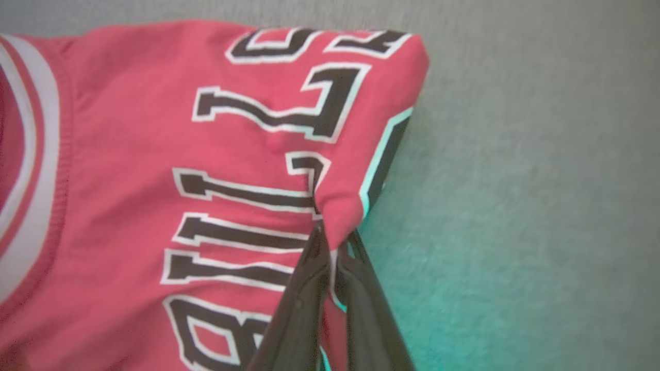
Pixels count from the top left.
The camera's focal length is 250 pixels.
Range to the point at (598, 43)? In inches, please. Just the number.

5.4

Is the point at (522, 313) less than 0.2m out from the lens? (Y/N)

Y

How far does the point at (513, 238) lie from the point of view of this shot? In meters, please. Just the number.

0.117

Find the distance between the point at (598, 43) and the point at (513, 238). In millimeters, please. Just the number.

134

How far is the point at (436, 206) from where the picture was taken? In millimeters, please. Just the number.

121

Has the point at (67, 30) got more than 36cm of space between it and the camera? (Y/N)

N

